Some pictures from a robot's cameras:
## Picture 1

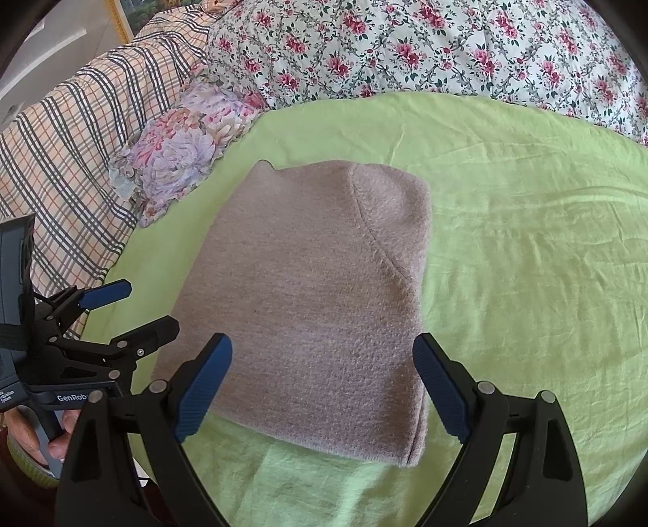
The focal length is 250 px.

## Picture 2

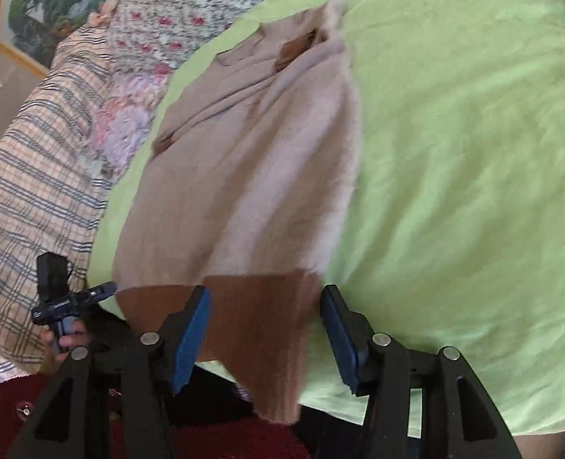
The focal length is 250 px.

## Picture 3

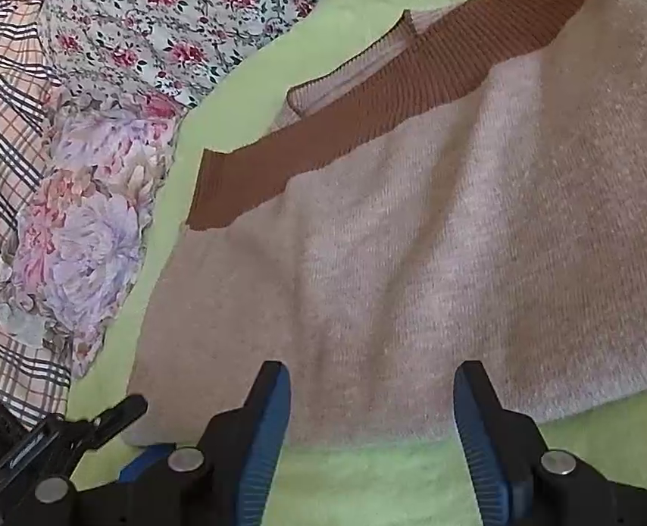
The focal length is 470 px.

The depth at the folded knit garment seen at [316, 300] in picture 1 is 17.5 cm.
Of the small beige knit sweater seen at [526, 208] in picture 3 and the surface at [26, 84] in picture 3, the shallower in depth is the small beige knit sweater seen at [526, 208] in picture 3.
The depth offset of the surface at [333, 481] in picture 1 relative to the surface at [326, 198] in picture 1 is -12.1 cm.
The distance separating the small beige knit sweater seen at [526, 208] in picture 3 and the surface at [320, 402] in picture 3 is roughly 13.6 cm.
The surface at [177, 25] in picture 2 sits 50.0 cm from the camera.
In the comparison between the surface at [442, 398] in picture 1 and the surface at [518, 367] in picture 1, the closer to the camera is the surface at [442, 398] in picture 1.
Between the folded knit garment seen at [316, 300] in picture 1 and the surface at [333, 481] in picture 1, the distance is 13.5 cm.
